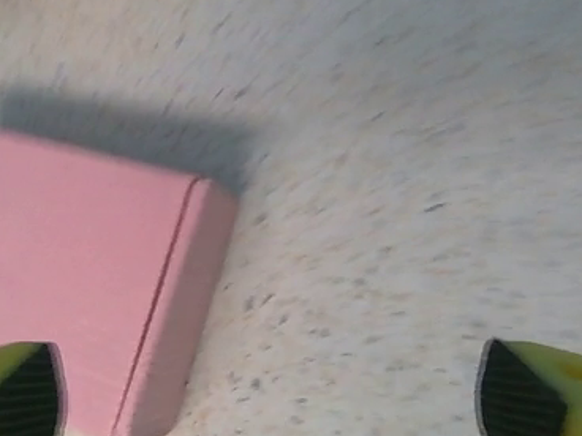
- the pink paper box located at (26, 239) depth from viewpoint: 10 inches.
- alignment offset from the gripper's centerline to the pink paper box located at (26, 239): Left by 4 inches, down by 3 inches.
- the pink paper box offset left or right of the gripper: Left by 4 inches.
